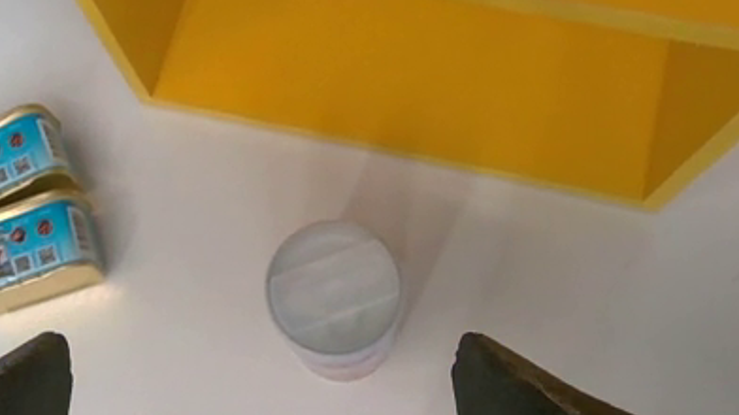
If only the right half of the picture were kept, would the tin at column 10, row 159 be cropped out?
yes
If this photo were flipped top-to-bottom, on which side would the tin at column 10, row 159 appear, left or right?
left
